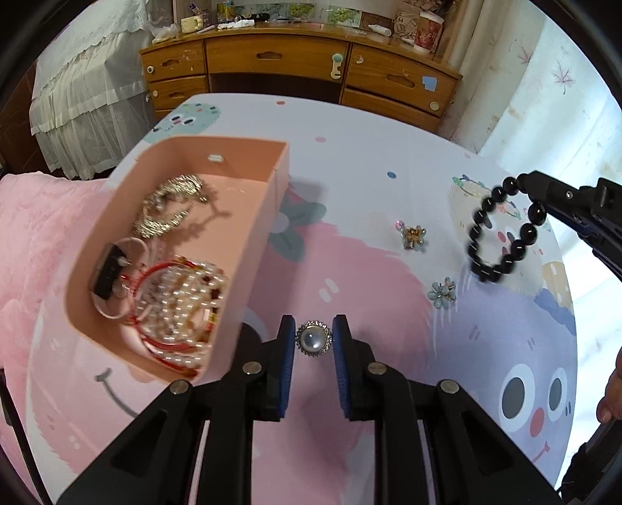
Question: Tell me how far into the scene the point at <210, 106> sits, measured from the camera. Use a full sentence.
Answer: Relative to the camera, the point at <210, 106> sits at a depth of 28.1 cm.

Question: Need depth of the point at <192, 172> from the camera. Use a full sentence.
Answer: The distance from the camera to the point at <192, 172> comes out to 20.2 cm.

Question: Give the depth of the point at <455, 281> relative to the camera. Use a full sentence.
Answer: The range from the camera to the point at <455, 281> is 18.1 cm.

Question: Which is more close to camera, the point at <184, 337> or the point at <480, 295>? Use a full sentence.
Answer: Comparing the point at <184, 337> and the point at <480, 295>, the smaller distance from the camera belongs to the point at <184, 337>.

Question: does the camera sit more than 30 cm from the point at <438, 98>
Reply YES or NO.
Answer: YES

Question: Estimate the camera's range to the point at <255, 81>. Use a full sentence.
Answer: The point at <255, 81> is at a depth of 63.6 cm.

